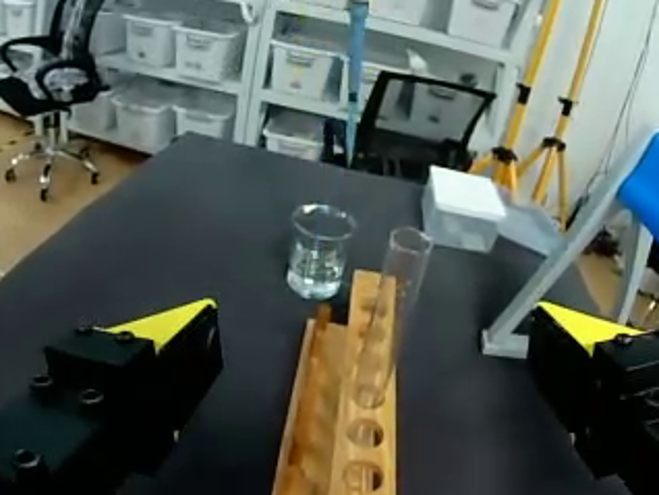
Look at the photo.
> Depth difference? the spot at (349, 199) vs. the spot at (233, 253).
About 164 mm.
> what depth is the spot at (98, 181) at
About 1943 mm.
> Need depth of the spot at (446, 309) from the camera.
About 485 mm.
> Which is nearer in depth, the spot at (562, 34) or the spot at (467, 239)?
The spot at (467, 239).
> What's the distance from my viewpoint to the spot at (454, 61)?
About 1973 mm.
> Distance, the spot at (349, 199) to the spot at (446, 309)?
About 258 mm.
